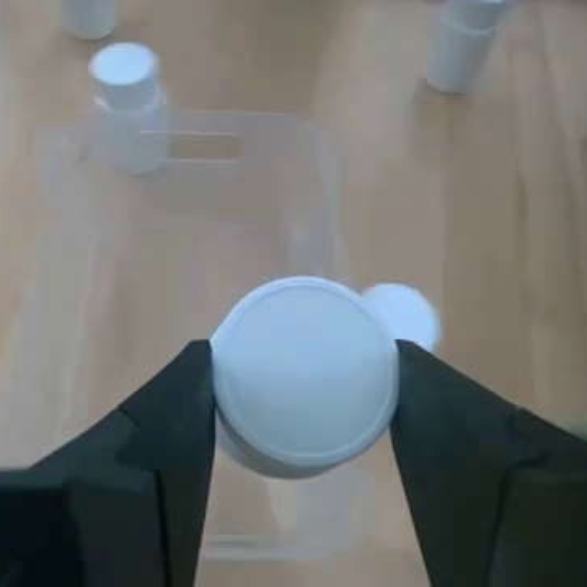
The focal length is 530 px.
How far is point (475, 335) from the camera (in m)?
0.294
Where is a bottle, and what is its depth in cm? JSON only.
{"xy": [123, 67], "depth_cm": 29.0}
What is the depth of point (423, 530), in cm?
8.3
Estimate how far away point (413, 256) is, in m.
0.319
